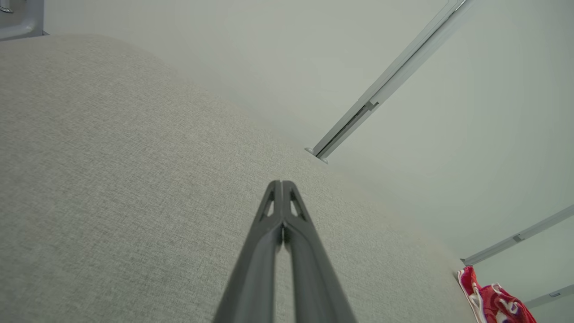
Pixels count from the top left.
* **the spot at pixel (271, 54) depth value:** 66.3 cm
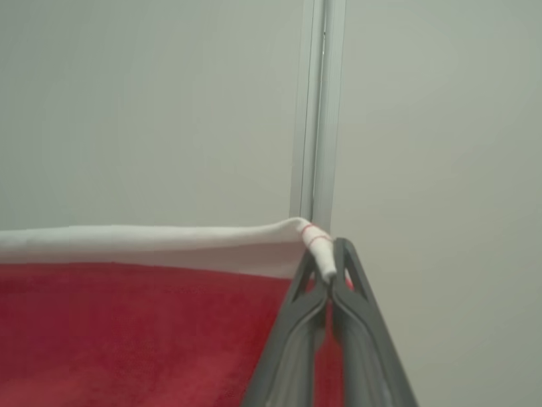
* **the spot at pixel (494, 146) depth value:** 43.5 cm
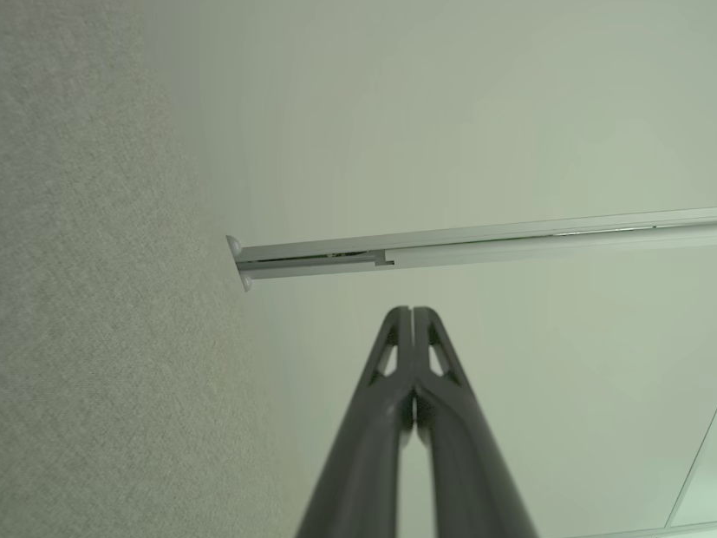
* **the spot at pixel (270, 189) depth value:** 73.4 cm
